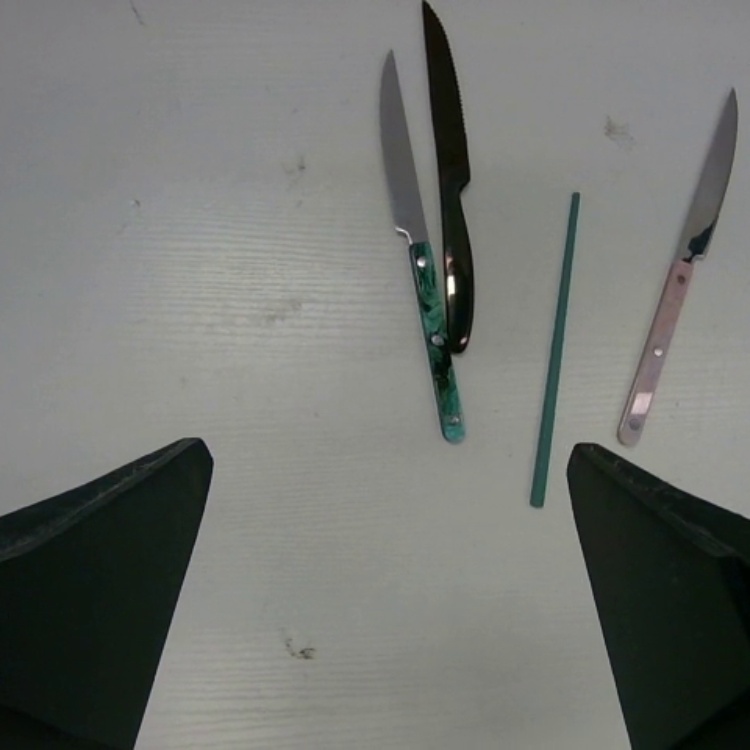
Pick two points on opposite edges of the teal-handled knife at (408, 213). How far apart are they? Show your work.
Real size ≈ 22.1 cm
Edges: (381, 76), (454, 442)
Apparent size = √((454 − 381)² + (442 − 76)²) = 373 px
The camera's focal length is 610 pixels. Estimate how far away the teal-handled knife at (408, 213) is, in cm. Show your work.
Depth = focal length × real size ÷ apparent size = 610 × 22.1 ÷ 373 = 36.1 cm
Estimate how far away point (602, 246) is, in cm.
36.4
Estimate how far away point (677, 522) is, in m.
0.09
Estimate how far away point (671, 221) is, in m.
0.37
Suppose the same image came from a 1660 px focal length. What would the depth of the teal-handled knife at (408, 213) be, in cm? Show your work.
Depth = focal length × real size ÷ apparent size = 1660 × 22.1 ÷ 373 = 98.4 cm
